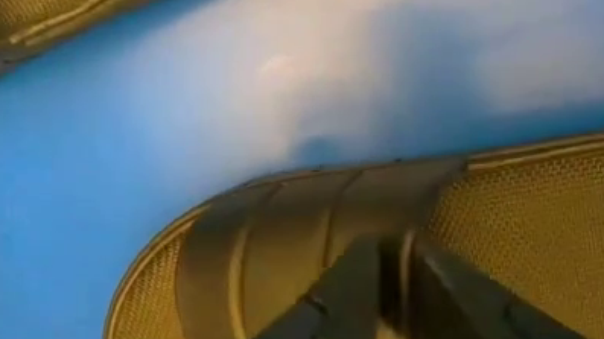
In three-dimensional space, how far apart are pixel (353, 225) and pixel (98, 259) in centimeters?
14.3 cm

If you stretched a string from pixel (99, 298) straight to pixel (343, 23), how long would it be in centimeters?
15.2 cm

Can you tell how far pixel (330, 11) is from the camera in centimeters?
15.7 cm

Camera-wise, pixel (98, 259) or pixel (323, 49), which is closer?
Pixel (323, 49)

